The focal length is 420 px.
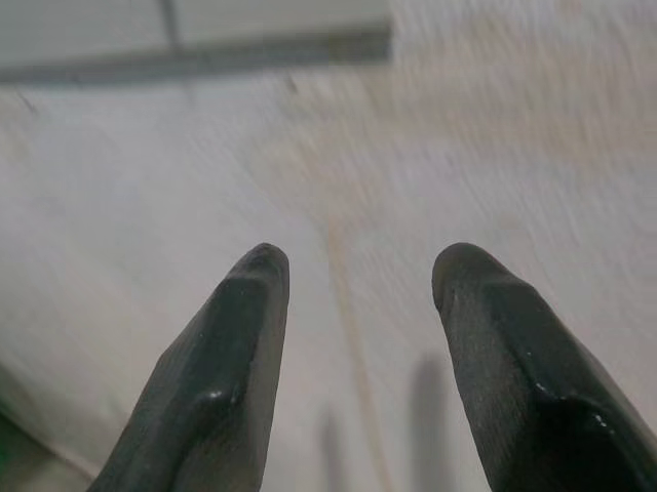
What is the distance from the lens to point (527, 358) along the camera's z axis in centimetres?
6.1

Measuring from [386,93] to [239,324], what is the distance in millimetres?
83

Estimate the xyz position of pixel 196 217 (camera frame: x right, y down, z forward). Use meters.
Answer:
(-0.064, -0.011, 0.199)

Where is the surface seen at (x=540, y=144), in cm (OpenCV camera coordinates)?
(5.5, -2.5, 10.7)

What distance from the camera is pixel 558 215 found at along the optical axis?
4.51 inches

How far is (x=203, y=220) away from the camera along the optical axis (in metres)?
0.20

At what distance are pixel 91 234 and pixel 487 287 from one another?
0.27 m

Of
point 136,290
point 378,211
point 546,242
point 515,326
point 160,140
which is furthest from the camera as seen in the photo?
point 136,290

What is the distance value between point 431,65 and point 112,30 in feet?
0.39

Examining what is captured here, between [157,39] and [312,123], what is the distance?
6.4 centimetres

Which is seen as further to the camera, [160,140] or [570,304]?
[160,140]

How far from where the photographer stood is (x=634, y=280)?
11.4cm

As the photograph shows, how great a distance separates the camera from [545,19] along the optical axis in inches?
3.66

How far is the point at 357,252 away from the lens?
160 mm

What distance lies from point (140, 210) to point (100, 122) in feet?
0.16

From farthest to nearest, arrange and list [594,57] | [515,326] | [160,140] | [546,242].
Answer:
[160,140]
[546,242]
[594,57]
[515,326]

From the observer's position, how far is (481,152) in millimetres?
115

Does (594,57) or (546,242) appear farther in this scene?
(546,242)

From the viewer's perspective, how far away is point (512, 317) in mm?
68

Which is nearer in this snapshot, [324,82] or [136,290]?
[324,82]

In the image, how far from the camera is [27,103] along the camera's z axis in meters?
0.22

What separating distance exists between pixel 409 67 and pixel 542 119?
0.121 feet

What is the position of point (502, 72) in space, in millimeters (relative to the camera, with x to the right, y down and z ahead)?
(43, -42, 102)
